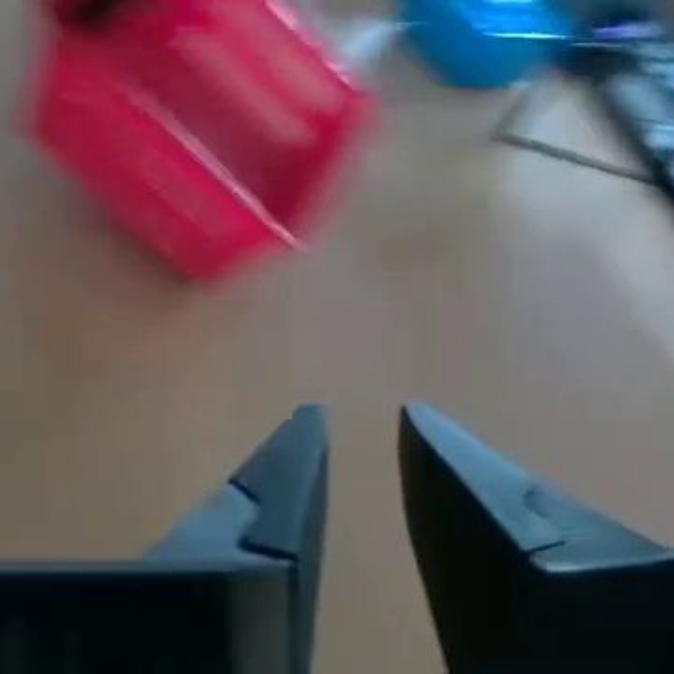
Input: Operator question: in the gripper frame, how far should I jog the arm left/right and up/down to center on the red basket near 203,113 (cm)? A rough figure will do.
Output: left: 6 cm / up: 6 cm
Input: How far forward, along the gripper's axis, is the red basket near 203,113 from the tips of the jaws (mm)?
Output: 158 mm
